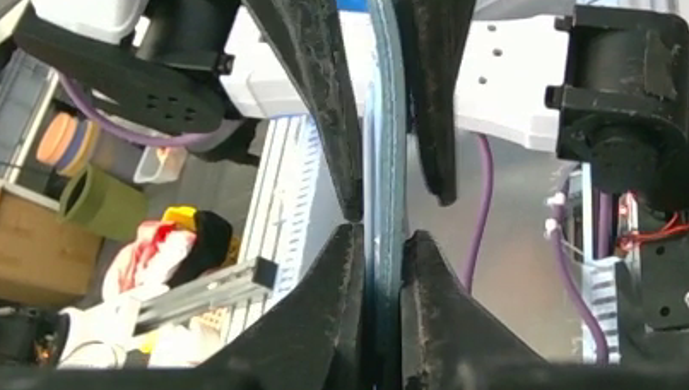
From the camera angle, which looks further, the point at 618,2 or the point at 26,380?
the point at 618,2

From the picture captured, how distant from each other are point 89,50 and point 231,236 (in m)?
1.993

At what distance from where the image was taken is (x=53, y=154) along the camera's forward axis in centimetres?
343.5

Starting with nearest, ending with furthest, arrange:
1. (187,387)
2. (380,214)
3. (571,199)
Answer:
(187,387) → (380,214) → (571,199)

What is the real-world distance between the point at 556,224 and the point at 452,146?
0.411 meters

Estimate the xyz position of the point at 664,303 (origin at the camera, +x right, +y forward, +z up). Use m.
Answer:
(0.195, 0.441, -0.066)

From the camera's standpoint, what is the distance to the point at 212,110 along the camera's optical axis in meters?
0.442

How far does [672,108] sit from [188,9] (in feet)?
0.911

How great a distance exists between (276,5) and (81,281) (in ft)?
11.546

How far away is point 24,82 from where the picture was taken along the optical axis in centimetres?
365.2

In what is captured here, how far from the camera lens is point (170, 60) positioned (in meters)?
0.429

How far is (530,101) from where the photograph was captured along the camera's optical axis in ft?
1.264

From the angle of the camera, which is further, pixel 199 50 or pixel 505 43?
pixel 199 50

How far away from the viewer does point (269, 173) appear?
2.952 feet

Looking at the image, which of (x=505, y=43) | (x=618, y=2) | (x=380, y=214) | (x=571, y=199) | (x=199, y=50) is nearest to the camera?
(x=380, y=214)

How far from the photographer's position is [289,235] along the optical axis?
0.811 metres

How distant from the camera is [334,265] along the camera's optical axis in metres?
0.117

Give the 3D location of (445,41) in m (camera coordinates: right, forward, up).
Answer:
(0.019, 0.135, 0.029)

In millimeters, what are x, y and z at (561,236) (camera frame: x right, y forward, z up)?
(158, 527, -30)

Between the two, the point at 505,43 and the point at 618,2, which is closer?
the point at 505,43

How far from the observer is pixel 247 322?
80.7cm

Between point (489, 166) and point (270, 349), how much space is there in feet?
1.778

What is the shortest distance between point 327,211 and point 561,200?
29.6 cm
